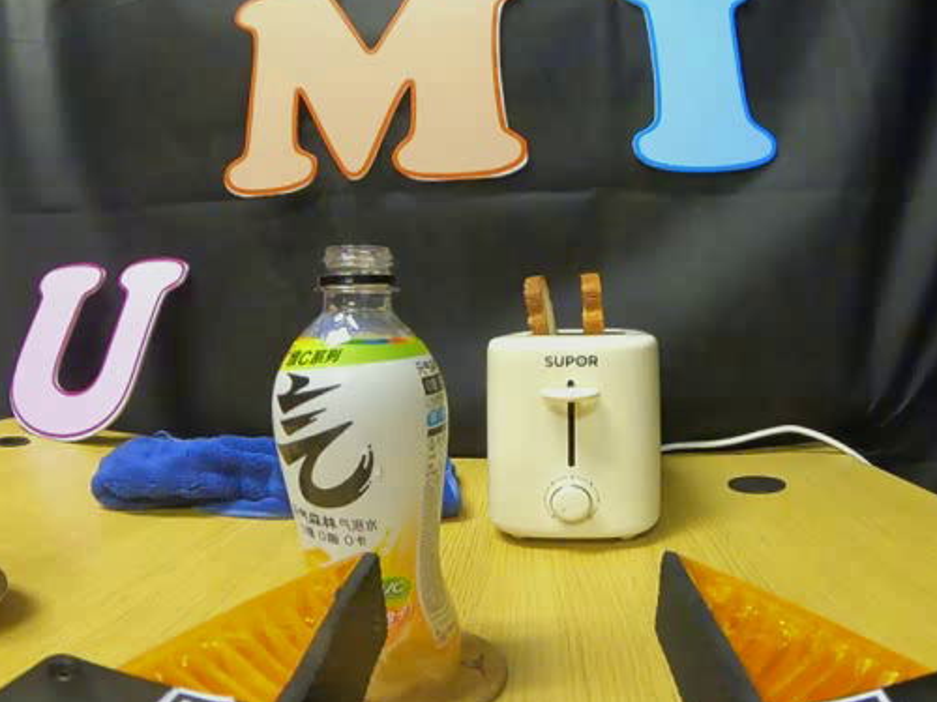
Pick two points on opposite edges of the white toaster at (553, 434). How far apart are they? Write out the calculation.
True size ≈ 12.0 cm
Opposite edges: (488, 436), (659, 433)
Size in pixels = √((659 - 488)² + (436 - 433)²) = 171 px
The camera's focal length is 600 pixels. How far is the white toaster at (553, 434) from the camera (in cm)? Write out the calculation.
Depth = focal length · true size / size in pixels = 600 · 12.0 / 171 = 42.1 cm
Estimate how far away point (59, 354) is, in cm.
65.9
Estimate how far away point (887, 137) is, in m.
0.593
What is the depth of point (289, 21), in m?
0.692
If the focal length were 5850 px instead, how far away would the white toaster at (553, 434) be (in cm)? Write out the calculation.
Depth = focal length · true size / size in pixels = 5850 · 12.0 / 171 = 410.5 cm
